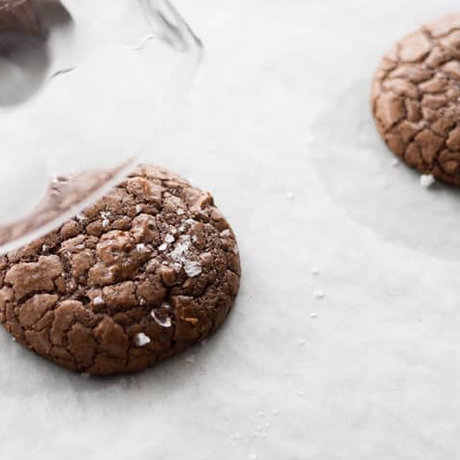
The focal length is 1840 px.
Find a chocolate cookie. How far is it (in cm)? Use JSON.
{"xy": [120, 278], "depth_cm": 53.4}
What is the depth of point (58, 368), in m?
0.535
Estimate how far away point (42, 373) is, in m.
0.534
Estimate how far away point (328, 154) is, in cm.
58.8
